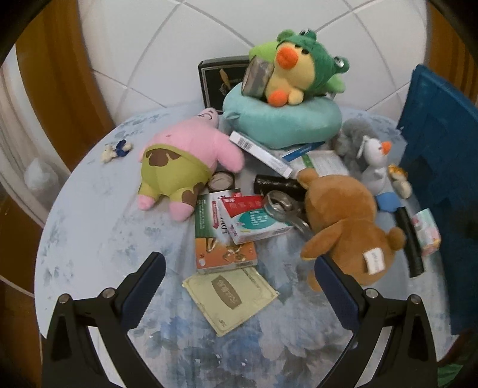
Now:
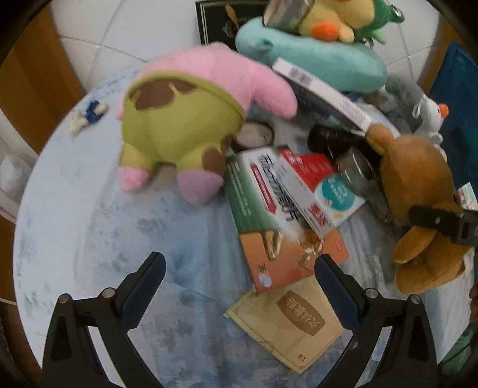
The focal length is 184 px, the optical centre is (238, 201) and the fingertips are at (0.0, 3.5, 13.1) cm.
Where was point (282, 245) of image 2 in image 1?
[215, 245]
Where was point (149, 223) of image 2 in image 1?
[151, 230]
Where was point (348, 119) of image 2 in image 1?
[275, 171]
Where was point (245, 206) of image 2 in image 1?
[202, 224]
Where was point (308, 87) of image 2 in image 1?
[248, 151]
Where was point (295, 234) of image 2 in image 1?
[225, 241]
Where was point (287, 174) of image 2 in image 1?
[222, 208]
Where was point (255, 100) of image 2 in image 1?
[218, 160]
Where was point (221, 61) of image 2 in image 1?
[196, 138]
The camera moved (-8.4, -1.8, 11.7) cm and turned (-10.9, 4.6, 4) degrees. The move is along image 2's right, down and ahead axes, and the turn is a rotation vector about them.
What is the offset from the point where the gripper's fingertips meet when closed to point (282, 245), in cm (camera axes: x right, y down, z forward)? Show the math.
Same point in image 1: (215, 245)
Lens distortion: small
Corrected for the turn = (215, 245) rotated by (10.9, -4.6, -4) degrees = (203, 211)
Parallax in x = 203 - 282 = -79 px
Pixels from centre = 203 - 238 = -35 px
Depth = (focal length * move right - pixels from centre * move ahead) / parallax = (184 * (-8.4) - (-35) * 11.7) / (-79) = (-1545.6 - (-409.5)) / (-79) = -1136.1 / (-79) = 14.4 cm
Right of the camera ~ 3.6 cm
Down from the camera ~ 3.6 cm
Offset = (right, down, depth) - fingertips = (3.6, 3.6, 14.4) - (0.0, 3.5, 13.1) = (3.6, 0.1, 1.3) cm
If I closed now, would that point be between the fingertips? maybe
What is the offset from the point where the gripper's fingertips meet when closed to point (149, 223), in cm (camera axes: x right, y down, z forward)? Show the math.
Same point in image 1: (151, 230)
Lens distortion: too large to triangulate
Estimated depth ~ 18.3 cm
Right of the camera ~ -9.7 cm
Down from the camera ~ 2.5 cm
Offset = (right, down, depth) - fingertips = (-9.7, 2.5, 18.3) - (0.0, 3.5, 13.1) = (-9.7, -1.0, 5.2) cm
If I closed now, would that point be between the fingertips? no
